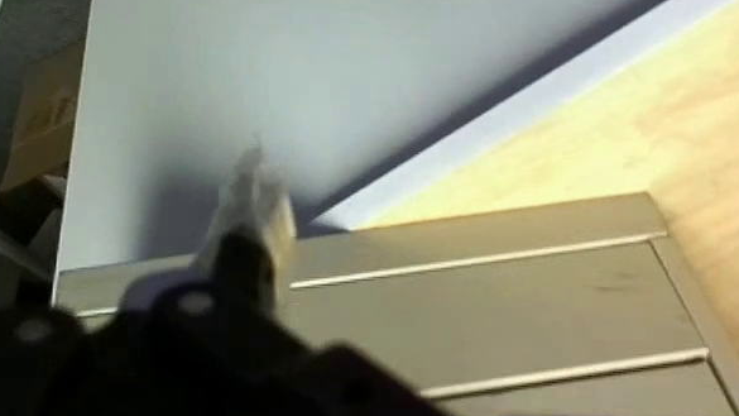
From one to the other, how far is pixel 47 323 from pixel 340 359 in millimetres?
36

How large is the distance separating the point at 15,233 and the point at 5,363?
5.758 ft

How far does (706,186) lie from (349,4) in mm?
350

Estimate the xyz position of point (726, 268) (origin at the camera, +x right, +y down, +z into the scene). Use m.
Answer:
(0.264, 0.044, 0.700)

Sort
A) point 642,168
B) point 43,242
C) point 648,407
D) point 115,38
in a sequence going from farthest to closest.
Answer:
1. point 43,242
2. point 115,38
3. point 642,168
4. point 648,407

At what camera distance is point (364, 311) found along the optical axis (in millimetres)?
575

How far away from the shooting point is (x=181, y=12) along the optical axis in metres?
1.025

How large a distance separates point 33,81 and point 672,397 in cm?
134.1

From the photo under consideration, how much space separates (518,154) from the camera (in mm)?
584

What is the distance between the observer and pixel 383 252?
0.607m

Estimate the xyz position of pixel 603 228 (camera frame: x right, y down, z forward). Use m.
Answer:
(0.154, 0.013, 0.622)

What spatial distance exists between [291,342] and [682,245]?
2.008 ft

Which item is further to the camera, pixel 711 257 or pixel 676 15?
pixel 711 257

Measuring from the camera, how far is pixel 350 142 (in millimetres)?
689

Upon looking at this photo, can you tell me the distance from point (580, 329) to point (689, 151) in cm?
14.3

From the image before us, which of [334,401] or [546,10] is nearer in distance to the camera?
[334,401]

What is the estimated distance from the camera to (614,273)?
23.47 inches

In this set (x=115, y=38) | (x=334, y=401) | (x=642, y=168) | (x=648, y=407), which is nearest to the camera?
(x=334, y=401)

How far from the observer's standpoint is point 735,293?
0.702m

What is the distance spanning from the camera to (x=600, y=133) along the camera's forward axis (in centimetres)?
57.9

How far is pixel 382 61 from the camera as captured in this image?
730mm

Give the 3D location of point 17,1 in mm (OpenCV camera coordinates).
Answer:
(-600, -350, 1534)

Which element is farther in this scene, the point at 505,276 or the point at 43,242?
the point at 43,242
